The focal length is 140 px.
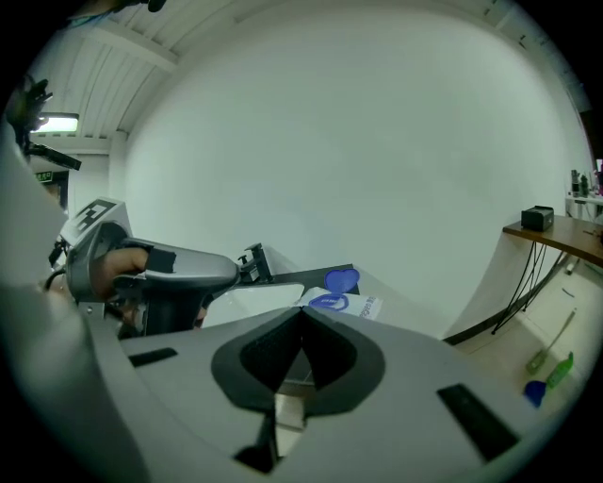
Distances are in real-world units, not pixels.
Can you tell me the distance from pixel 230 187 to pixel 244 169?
4.58 inches

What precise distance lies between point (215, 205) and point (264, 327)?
2.585ft

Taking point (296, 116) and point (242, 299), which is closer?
point (296, 116)

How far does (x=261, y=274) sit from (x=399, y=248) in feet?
2.025

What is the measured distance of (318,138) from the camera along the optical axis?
1.652 ft

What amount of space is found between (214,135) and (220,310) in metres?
0.900

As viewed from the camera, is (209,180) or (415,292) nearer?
(415,292)

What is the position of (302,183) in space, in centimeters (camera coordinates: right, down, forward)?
(0.4, -23.0, 56.1)

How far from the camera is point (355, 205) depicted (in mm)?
536

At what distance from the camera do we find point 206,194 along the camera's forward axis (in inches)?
26.81

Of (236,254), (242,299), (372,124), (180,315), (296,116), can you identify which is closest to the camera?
(180,315)

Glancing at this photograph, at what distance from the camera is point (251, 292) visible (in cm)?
62.6

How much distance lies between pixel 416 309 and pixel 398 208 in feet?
1.720

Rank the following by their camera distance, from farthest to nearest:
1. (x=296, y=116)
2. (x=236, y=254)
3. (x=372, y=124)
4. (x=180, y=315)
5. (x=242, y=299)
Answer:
(x=236, y=254) > (x=242, y=299) > (x=296, y=116) > (x=372, y=124) > (x=180, y=315)

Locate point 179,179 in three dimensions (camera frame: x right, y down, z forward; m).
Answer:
(-0.790, -0.386, 0.710)

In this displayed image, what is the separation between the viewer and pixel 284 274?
0.672 m

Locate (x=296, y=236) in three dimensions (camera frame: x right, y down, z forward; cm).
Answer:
(-2.5, -1.4, 62.0)

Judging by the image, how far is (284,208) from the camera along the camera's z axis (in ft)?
1.977

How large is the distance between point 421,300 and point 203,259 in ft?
2.799

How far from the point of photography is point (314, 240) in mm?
606

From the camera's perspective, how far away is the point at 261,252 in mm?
630

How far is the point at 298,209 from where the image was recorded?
23.28 inches
